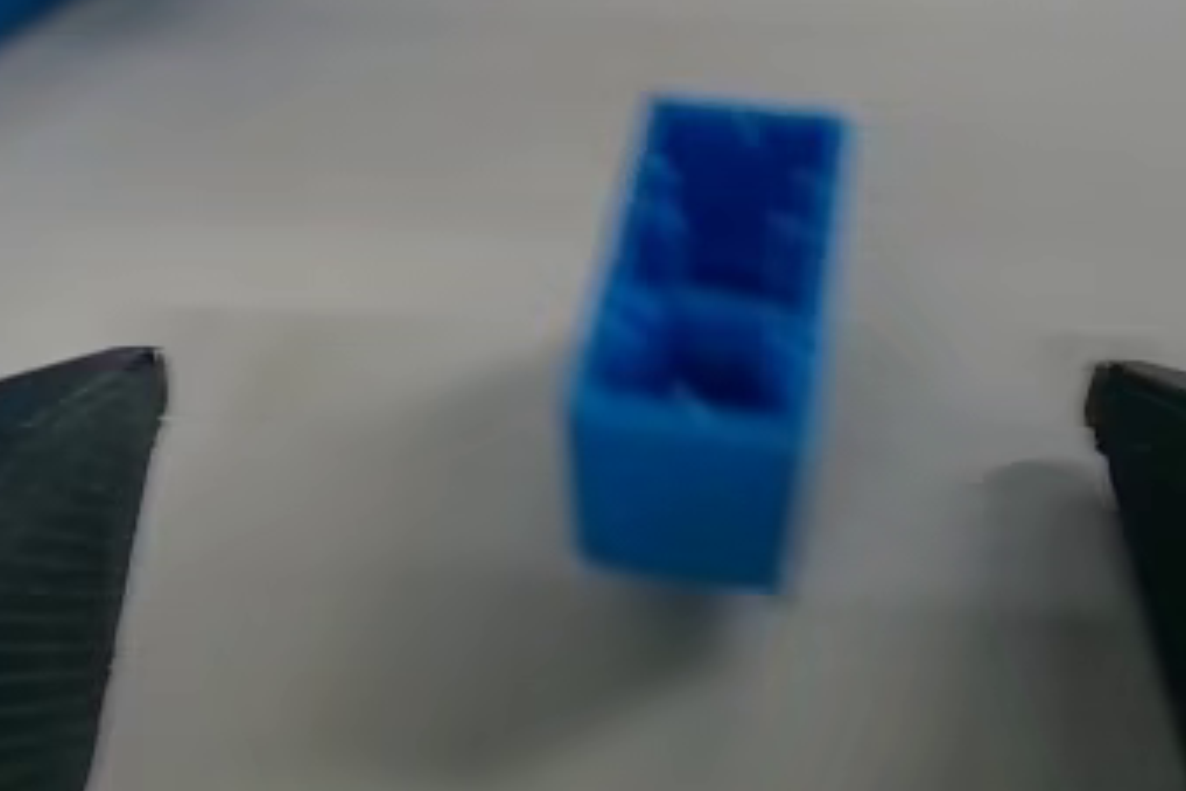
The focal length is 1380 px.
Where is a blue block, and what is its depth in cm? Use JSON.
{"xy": [725, 386], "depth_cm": 9.9}
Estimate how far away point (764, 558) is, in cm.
10.0
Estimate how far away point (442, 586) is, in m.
0.109
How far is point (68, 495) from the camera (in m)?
0.082
